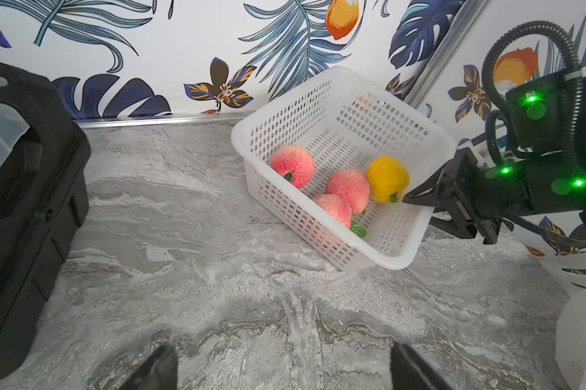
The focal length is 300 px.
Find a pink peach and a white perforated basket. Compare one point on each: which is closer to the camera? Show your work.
Pink peach: pixel (348, 183), depth ~ 49.1 cm
White perforated basket: pixel (339, 116), depth ~ 65.6 cm
Comparison: 49.1 < 65.6
Closer: pink peach
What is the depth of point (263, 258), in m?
0.406
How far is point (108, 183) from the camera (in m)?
0.406
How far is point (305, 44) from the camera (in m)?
0.543
